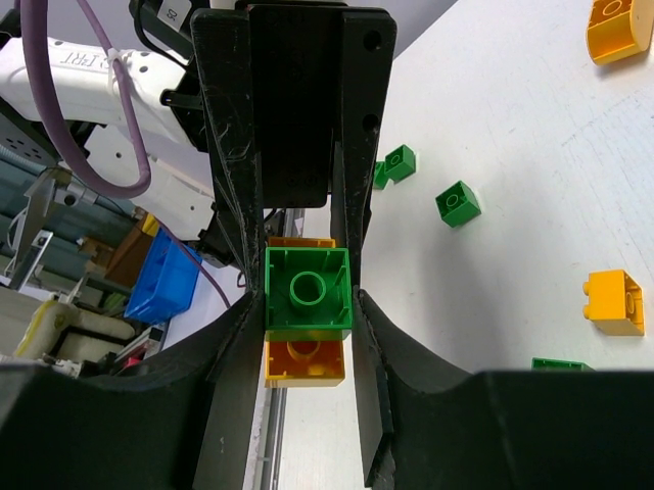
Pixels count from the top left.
A shout from the camera bounces off each object. Which of the green lego at (401, 162) or the green brick at (308, 280) sends its echo back quicker?
the green brick
Suppose the lens is sharp at the distance of the green brick at (308, 280). Is the green lego at (401, 162) blurry from being behind the focus or in front of the focus?
behind the focus
Ranking the objects by how close they appear to the image's bottom edge, closest first, does the green brick at (308, 280) rank above the green lego at (401, 162)?
yes
If the photo is revealed on screen with a downward wipe, which of the green brick at (308, 280) or the green lego at (401, 162) shows up first?
the green lego
